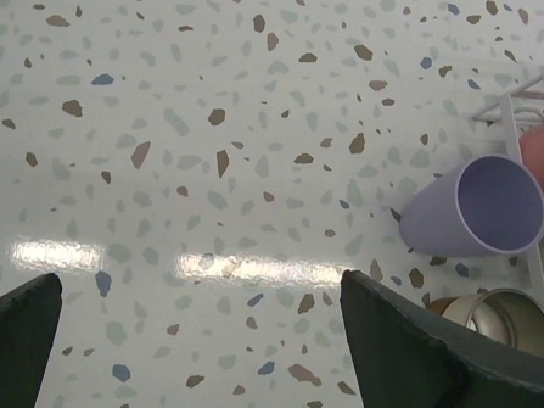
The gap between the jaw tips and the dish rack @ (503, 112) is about 41.8 centimeters.
